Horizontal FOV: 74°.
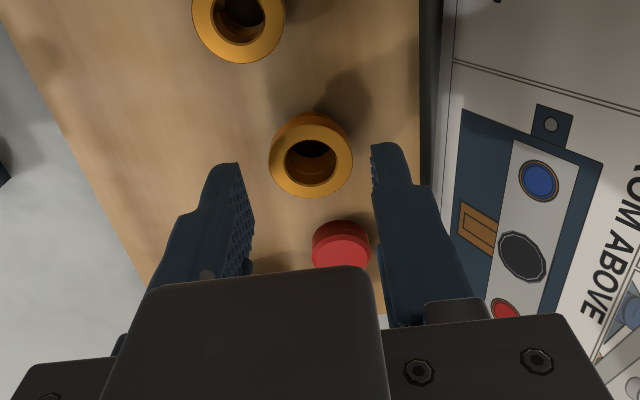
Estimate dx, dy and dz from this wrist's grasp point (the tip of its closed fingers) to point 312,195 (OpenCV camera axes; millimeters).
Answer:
(1, 4, 20)

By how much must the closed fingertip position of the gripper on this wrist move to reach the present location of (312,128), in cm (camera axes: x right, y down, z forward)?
(0.1, -2.1, 0.2)

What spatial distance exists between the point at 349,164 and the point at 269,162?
0.032 m

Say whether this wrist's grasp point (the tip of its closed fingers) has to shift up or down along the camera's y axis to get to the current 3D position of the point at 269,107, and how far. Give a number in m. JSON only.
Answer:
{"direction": "up", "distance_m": 0.034}

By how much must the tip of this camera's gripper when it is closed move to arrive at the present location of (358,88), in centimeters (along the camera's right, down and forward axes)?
(2.0, -4.1, 1.8)

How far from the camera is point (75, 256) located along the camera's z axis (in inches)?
9.93

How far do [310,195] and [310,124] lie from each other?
0.105ft

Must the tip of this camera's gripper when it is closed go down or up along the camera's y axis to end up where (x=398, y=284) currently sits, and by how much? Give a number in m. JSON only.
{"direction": "down", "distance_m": 0.024}

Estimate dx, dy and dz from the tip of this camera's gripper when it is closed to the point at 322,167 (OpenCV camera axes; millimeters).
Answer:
(5, -9, 26)

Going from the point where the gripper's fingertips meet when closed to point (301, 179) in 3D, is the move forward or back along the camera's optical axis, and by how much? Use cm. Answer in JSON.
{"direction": "forward", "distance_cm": 1.9}

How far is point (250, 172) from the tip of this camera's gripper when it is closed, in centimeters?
5.1

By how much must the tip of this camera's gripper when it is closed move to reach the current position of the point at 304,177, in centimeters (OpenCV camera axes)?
(-0.3, -0.4, 2.1)

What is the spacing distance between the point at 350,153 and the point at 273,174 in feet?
0.106

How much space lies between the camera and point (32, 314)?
28.1cm

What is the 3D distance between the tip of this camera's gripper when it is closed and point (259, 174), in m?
0.049

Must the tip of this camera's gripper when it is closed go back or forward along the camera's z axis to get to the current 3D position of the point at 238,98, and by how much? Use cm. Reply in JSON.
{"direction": "forward", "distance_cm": 2.0}

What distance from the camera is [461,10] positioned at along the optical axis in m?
0.163

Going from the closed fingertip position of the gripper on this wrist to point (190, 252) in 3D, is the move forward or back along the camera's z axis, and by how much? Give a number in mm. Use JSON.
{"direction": "back", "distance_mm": 46}

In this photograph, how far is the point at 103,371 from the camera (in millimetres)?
74

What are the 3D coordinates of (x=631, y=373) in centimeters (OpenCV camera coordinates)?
(11.6, 6.4, 15.7)
